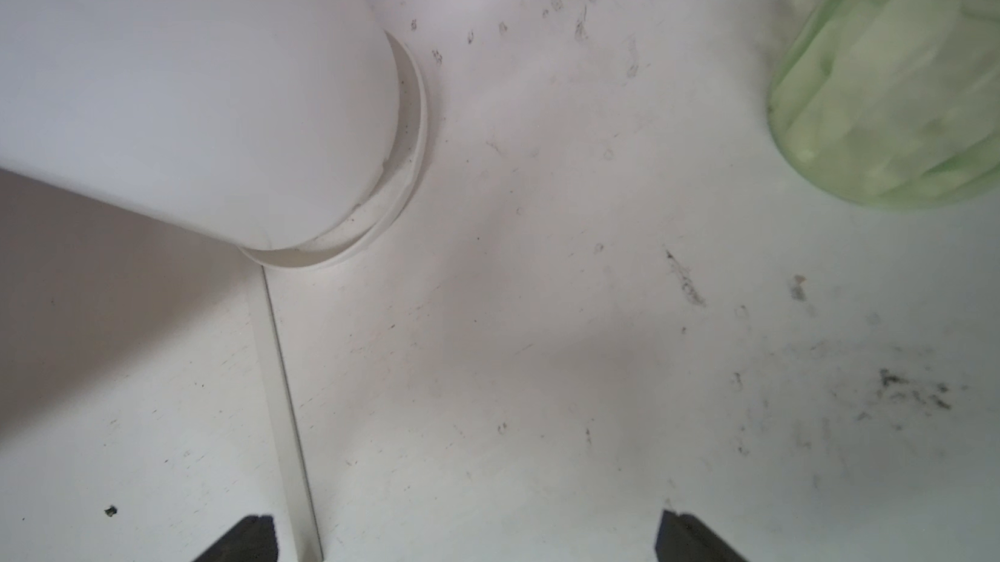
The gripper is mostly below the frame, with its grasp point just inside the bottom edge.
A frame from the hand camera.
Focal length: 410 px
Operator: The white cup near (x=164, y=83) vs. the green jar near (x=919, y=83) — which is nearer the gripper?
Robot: the white cup
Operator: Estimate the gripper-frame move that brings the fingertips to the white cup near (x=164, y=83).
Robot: left: 2.7 inches, then up: 3.5 inches, then forward: 1.5 inches
